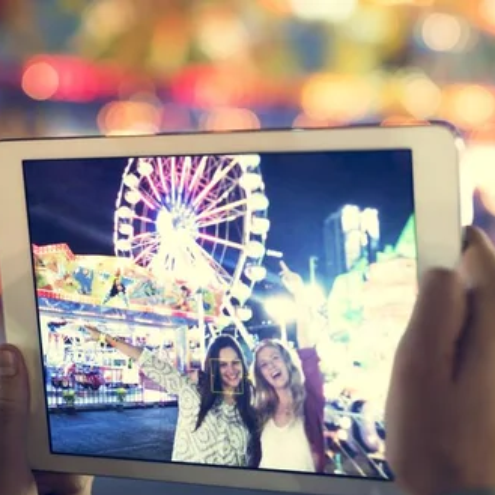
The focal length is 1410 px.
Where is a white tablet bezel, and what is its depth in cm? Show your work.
Location: (313, 140)
Opposite edges: (6, 334), (458, 185)
Size in the image = √((458 − 6)² + (334 − 185)²) = 476 px
Physical size ≈ 26.2 cm
Depth = focal length × physical size / size in the image = 1410 × 26.2 / 476 = 77.6 cm
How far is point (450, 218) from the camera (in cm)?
72.1
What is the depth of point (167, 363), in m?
0.796
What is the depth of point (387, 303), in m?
0.745
